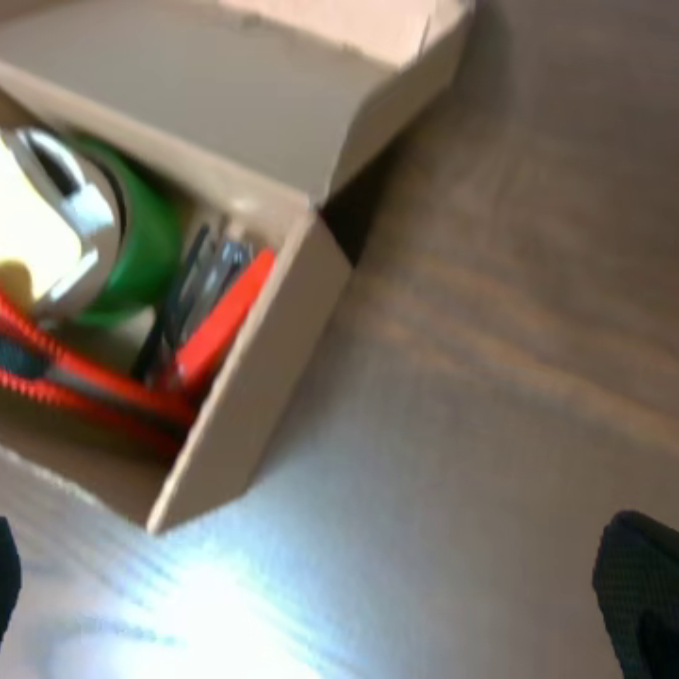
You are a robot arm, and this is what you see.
Is the box at (255, 102) higher or lower than the gripper's aim point in the wrist camera, and by what distance?

You need 5.4 cm up.

The gripper needs to line up with the green-edged tape roll at (149, 253); what side-to-side move does that take?

I'd say 7.6 cm to the left.

For alignment with the box at (255, 102), is a rightward move of the end effector required?

no

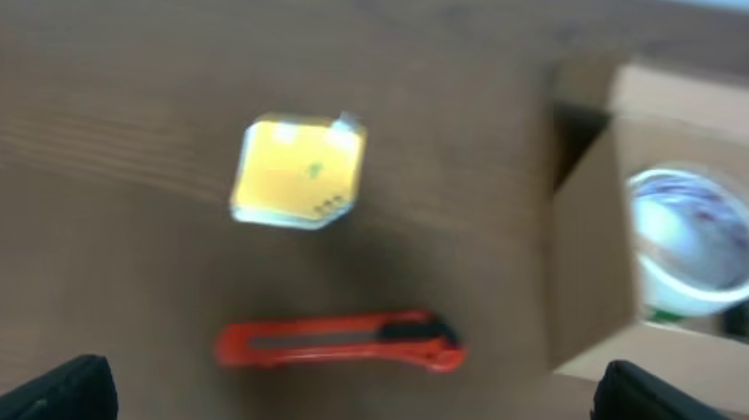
The gripper needs to line up with the red utility knife at (409, 337); what side-to-side move does that take?

I'd say 3.4 cm to the right.

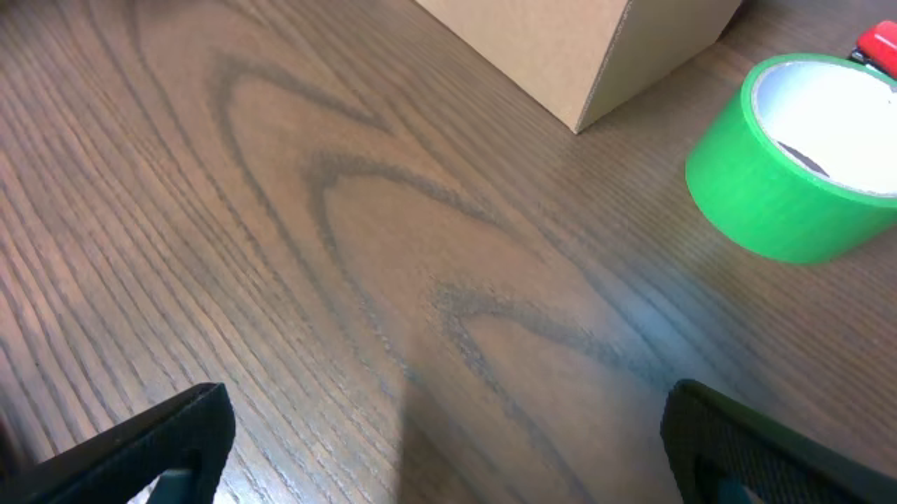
The gripper needs to line up with the green-edged tape roll at (795, 214); what side-to-side move does that take?

I'd say 14.9 cm to the right.

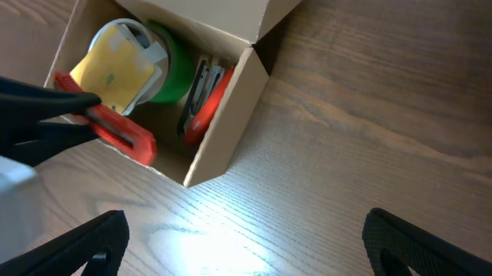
The gripper needs to line up with the yellow notepad at (111, 73); what side-to-side move does that take?

I'd say 12.5 cm to the left.

